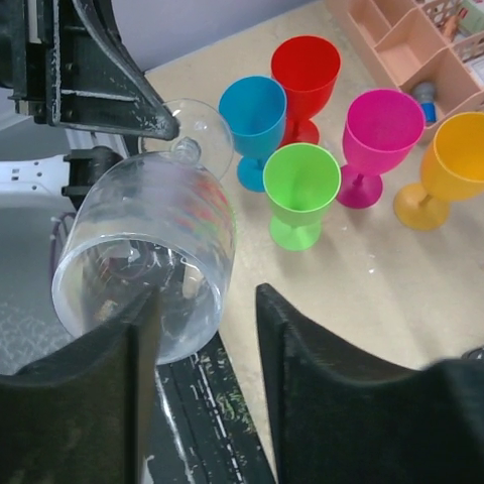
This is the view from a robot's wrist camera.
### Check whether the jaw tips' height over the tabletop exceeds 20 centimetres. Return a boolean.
true

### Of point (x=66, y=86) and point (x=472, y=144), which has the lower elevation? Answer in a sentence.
It's point (x=472, y=144).

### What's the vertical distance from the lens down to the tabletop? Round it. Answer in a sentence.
It's 57 centimetres up.

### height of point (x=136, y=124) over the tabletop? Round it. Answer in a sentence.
Its height is 34 centimetres.

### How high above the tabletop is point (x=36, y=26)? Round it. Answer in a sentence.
It's 39 centimetres up.

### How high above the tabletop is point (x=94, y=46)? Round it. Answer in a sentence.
It's 37 centimetres up.

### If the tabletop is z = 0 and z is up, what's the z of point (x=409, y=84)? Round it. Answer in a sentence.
It's 4 centimetres up.

